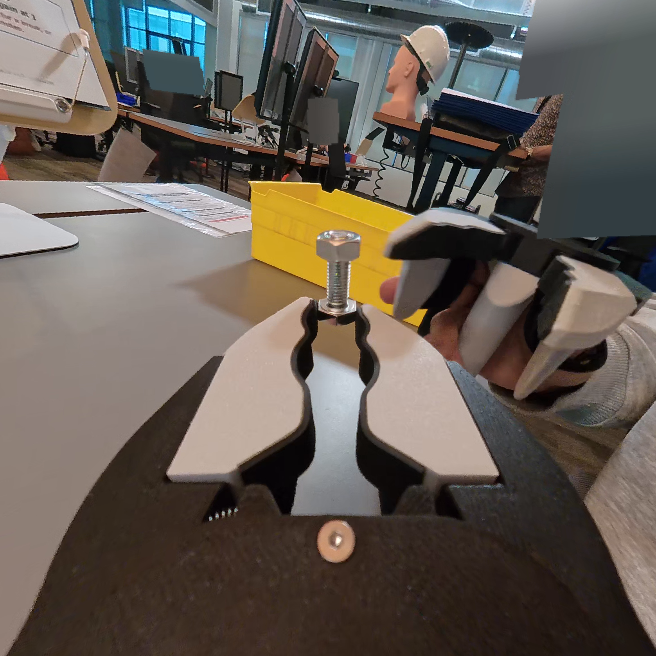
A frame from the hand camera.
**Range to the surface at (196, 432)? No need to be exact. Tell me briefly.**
I'd say 7 centimeters.

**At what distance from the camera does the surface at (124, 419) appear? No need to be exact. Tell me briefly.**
20 centimeters or so.

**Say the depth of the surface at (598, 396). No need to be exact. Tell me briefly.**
Somewhere near 24 centimeters.

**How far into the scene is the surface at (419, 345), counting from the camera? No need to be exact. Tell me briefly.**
I'd say 10 centimeters.

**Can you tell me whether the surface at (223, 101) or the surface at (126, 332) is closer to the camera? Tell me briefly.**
It looks like the surface at (126, 332) is nearer.

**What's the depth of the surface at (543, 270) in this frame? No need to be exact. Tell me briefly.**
Approximately 16 centimeters.

